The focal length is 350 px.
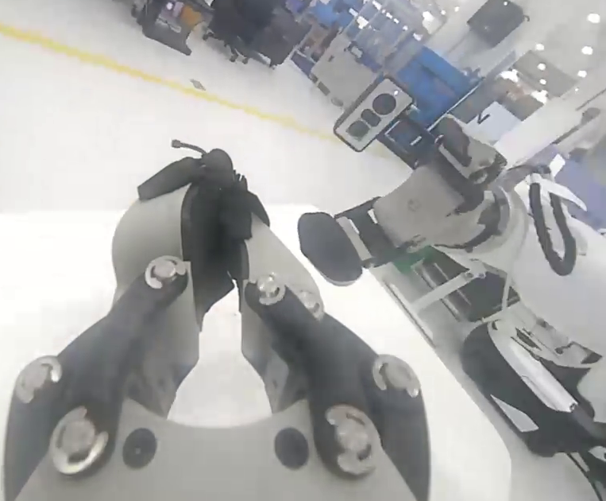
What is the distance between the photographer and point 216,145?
2.17 meters

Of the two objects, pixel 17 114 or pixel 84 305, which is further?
pixel 17 114

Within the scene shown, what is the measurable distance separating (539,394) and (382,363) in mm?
2686

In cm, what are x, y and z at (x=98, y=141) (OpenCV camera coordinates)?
(-93.4, -49.4, 139.5)

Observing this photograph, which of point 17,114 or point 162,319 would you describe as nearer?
point 162,319

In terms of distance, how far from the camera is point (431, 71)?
554.0 centimetres

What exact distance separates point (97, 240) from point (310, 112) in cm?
435.0

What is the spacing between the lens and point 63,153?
1212 mm

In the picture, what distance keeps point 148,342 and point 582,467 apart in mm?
3417

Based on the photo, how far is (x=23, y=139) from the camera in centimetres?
110.7

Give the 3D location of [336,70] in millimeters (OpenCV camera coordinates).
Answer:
(477, -2820, 5378)

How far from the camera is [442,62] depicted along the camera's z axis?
5485mm

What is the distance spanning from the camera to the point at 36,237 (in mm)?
322

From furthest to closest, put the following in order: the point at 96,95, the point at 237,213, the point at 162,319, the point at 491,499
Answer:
the point at 96,95 > the point at 491,499 > the point at 237,213 > the point at 162,319

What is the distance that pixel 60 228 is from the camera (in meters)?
0.35

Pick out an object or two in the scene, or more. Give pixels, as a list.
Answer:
- zip tie (211, 179)

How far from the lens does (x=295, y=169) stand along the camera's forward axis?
2827 mm

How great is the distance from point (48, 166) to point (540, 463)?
2980mm
